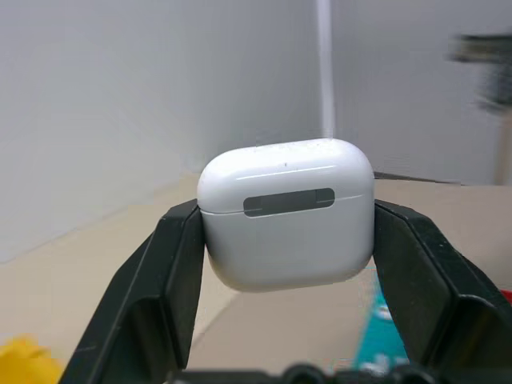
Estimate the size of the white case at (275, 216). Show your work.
Actual size: about 4.7 cm
Edges: (204, 225), (373, 205)
Apparent size = sqrt((373 - 204)^2 + (225 - 205)^2) = 170 px
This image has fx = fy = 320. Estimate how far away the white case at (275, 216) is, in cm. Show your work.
Depth = focal length * actual size / apparent size = 320 * 4.7 / 170 = 8.8 cm
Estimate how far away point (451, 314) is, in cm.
6.0
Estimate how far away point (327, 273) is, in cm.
8.9
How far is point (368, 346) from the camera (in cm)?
27.0
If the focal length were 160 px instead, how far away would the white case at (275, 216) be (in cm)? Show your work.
Depth = focal length * actual size / apparent size = 160 * 4.7 / 170 = 4.4 cm
